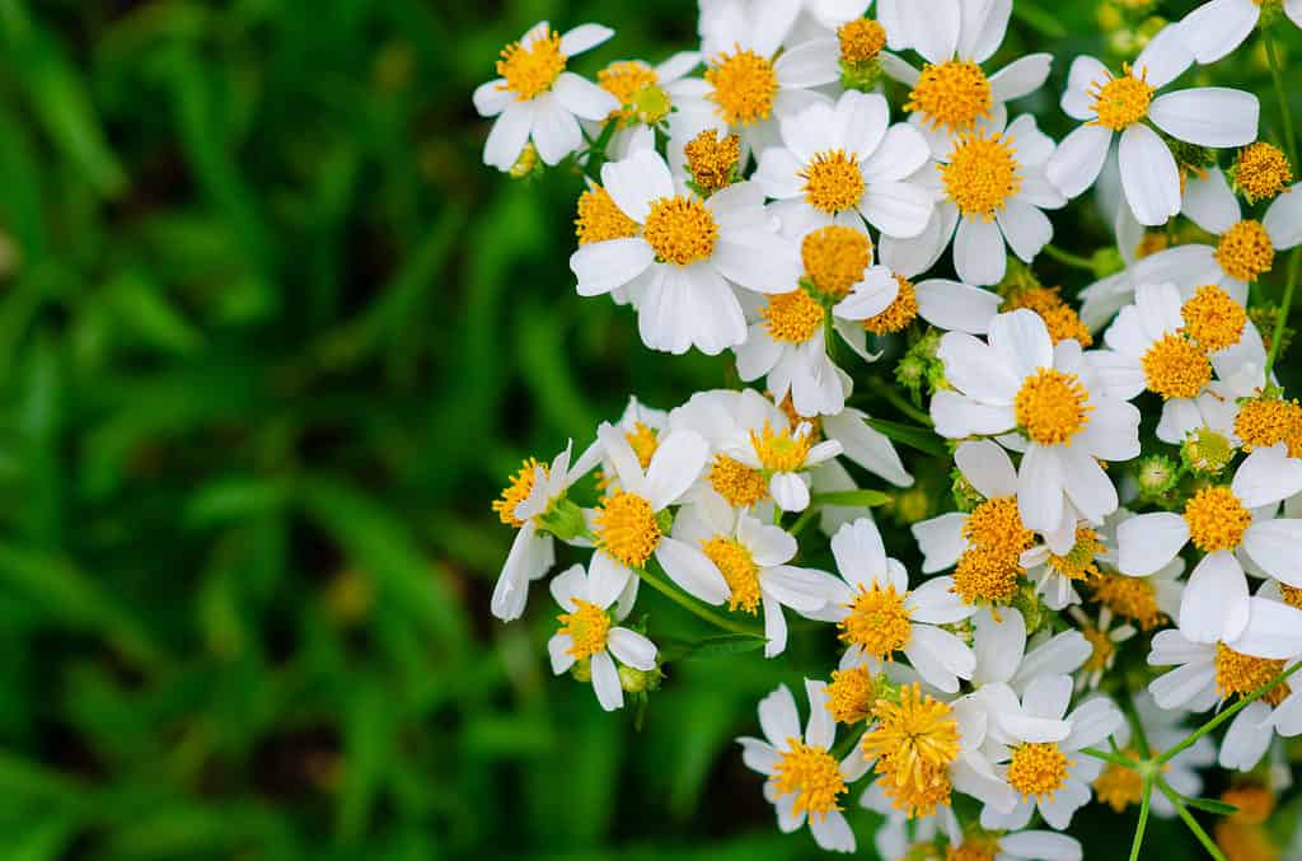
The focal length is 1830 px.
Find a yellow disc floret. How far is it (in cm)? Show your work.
Pixel: (982, 173)
Opposite edges: (973, 215), (991, 135)
Span in the image = √((991 − 973)² + (215 − 135)²) = 82 px
Real span ≈ 1.1 cm
Depth = focal length × real span ÷ span in the image = 1830 × 1.1 ÷ 82 = 24.5 cm
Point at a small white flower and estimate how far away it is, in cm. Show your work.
Pixel: (1136, 135)
Opposite edges: (1049, 160), (1247, 93)
Span in the image = √((1247 − 1049)² + (160 − 93)²) = 209 px
Real span ≈ 2.8 cm
Depth = focal length × real span ÷ span in the image = 1830 × 2.8 ÷ 209 = 24.5 cm
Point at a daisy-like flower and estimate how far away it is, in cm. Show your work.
Pixel: (685, 257)
Opposite edges: (602, 183), (781, 290)
Span in the image = √((781 − 602)² + (290 − 183)²) = 209 px
Real span ≈ 2.8 cm
Depth = focal length × real span ÷ span in the image = 1830 × 2.8 ÷ 209 = 24.5 cm
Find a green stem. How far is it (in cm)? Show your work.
Pixel: (693, 604)
Opposite edges: (638, 574), (762, 636)
Span in the image = √((762 − 638)² + (636 − 574)²) = 139 px
Real span ≈ 1.8 cm
Depth = focal length × real span ÷ span in the image = 1830 × 1.8 ÷ 139 = 23.7 cm
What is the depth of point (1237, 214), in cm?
25.4
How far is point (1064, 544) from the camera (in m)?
0.23
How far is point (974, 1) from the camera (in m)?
0.25
